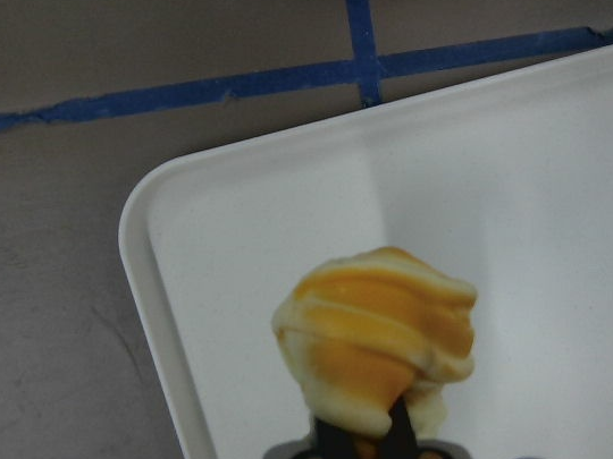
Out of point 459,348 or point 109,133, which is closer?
point 459,348

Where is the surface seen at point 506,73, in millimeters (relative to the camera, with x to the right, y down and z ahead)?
(88, -69, 230)

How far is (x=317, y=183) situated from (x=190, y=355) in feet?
0.306

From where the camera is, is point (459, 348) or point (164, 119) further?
point (164, 119)

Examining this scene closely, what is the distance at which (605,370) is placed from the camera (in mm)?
247

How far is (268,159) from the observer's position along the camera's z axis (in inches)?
8.91

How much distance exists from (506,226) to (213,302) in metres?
0.135

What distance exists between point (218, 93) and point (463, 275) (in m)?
0.135

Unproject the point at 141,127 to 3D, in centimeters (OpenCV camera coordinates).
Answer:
(-6.9, -4.3, 22.4)

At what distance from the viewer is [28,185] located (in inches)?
8.77

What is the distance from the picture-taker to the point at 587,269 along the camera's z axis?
242 millimetres

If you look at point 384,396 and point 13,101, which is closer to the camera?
point 384,396

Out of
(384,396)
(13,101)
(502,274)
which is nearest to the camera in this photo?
(384,396)

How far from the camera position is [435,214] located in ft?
0.769

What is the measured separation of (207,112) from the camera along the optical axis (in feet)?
0.738

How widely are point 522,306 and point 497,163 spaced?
2.64 inches

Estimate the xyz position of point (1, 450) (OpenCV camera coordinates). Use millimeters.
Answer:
(-133, 97, 232)

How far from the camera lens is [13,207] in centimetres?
22.3

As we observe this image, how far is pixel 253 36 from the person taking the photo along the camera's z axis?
22.4 cm

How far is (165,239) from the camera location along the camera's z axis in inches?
8.93

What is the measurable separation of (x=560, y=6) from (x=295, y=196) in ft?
0.477

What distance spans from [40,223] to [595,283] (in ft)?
0.816

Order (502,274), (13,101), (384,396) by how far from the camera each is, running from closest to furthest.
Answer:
(384,396), (13,101), (502,274)
